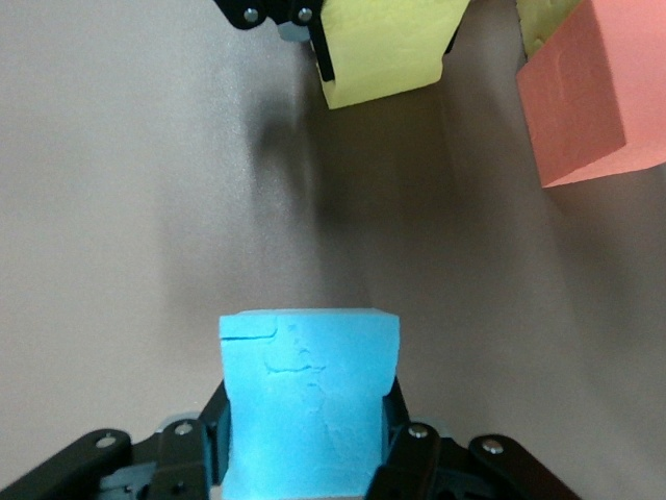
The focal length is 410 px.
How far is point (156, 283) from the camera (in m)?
0.193
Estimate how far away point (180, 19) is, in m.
0.206
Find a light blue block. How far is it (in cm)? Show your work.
Location: (310, 372)
Edges: (231, 405), (381, 402)
Apparent span = sqrt((381 - 231)^2 + (405 - 402)^2) = 150 px
Physical span: about 4.9 cm
Distance from the camera = focal length * physical span / apparent span = 410 * 4.9 / 150 = 13.4 cm
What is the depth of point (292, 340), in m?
0.134
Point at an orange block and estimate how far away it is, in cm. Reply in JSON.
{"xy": [593, 85], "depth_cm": 16.1}
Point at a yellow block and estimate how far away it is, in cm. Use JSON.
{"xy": [387, 44], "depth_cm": 16.2}
